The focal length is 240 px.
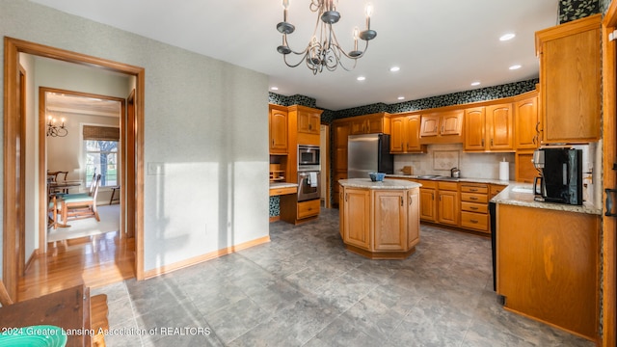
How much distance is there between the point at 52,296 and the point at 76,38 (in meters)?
2.46

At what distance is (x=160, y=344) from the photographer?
166 cm

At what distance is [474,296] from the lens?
224 centimetres

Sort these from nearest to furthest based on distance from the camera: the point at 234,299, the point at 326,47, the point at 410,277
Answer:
the point at 326,47
the point at 234,299
the point at 410,277

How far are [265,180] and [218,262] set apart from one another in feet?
4.36

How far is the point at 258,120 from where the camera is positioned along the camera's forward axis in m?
3.60

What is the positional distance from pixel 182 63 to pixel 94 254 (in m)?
2.73

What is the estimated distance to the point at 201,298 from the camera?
2.22 meters

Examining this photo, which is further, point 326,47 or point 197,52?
point 197,52

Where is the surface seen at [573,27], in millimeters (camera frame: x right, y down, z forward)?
(1972, -1088, 1792)

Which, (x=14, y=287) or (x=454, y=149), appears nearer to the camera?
(x=14, y=287)

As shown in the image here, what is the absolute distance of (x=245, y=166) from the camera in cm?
348

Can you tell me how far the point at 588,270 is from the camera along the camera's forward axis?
67.9 inches

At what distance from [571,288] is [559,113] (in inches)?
52.2

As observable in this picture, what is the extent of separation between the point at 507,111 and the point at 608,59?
3010mm

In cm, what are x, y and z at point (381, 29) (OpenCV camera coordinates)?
(74, -146, 244)

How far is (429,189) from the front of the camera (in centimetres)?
464

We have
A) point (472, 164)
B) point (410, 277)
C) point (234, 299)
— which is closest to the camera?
point (234, 299)

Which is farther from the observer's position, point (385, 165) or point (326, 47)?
point (385, 165)

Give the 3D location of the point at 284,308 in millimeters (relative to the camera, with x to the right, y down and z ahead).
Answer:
(-201, 1154, 2049)

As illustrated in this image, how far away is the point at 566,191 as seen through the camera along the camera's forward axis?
1.91m

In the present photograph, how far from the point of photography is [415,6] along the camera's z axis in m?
2.07

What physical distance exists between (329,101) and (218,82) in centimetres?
295
